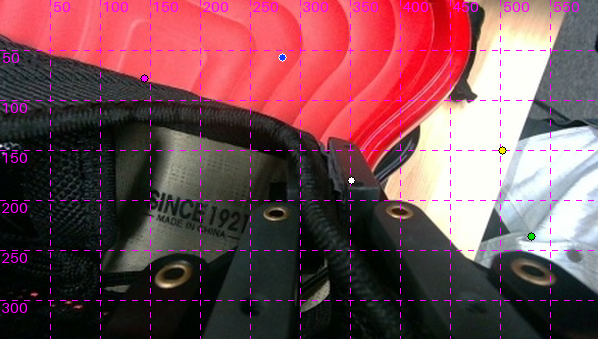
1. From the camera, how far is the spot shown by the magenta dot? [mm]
152 mm
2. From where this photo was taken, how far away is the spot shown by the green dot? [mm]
414 mm
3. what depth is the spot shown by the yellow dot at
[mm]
441 mm
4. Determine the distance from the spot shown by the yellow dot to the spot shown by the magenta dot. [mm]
472 mm
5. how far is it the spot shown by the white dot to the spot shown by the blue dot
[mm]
107 mm
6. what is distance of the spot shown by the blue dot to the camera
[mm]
169 mm
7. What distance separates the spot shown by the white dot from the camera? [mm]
88 mm
